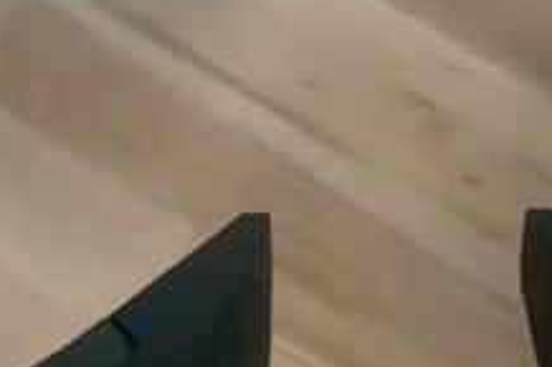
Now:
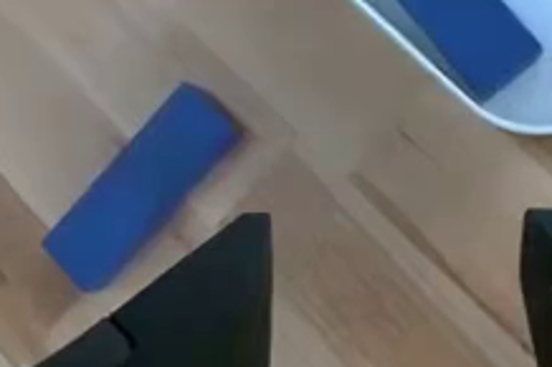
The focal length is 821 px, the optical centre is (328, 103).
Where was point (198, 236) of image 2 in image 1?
out of view
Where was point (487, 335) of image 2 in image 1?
[269, 127]
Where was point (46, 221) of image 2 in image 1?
out of view
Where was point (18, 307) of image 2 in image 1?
out of view
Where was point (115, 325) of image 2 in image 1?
on the gripper
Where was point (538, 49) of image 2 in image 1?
out of view
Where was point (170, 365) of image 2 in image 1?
on the gripper
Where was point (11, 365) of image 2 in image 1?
out of view
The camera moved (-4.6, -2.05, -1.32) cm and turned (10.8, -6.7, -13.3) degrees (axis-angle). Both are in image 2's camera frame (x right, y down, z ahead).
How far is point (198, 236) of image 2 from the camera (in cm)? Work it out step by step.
In image 1: out of view, so can't triangulate
Depth by eye: about 28.4 cm
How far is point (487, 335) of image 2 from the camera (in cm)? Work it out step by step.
In image 1: (269, 127)
Lens distortion: small
Without the rotation = (269, 127) rotated by (-10.8, 6.7, 13.3) degrees = (342, 280)
Parallax in x = 342 - 487 = -145 px
Pixels from centre = 342 - 328 = 14 px
Depth = (focal length * move right - pixels from centre * move ahead) / parallax = (821 * (-4.6) - 14 * (-1.32)) / (-145) = (-3776.6 - (-18.48)) / (-145) = -3758.12 / (-145) = 25.9 cm
